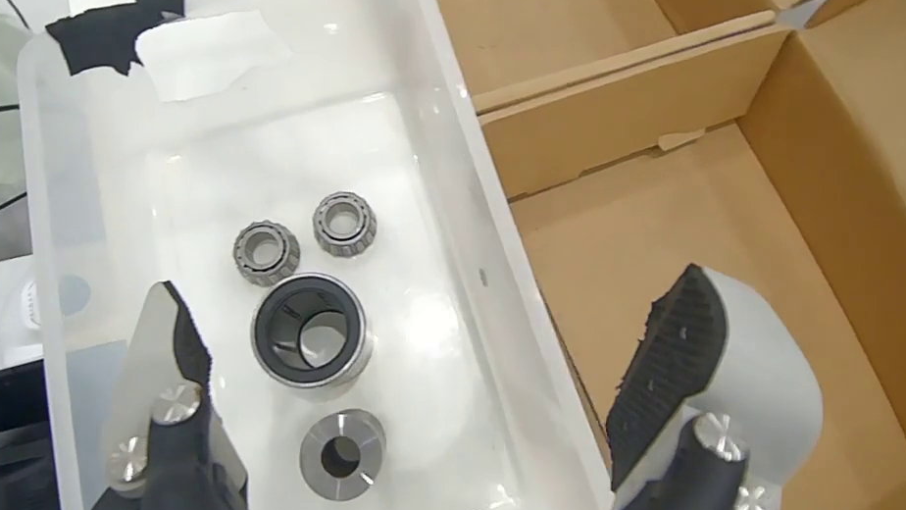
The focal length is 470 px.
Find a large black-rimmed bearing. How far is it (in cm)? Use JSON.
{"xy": [304, 328], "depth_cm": 24.9}
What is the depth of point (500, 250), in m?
0.20
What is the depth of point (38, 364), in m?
0.48
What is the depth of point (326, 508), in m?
0.25
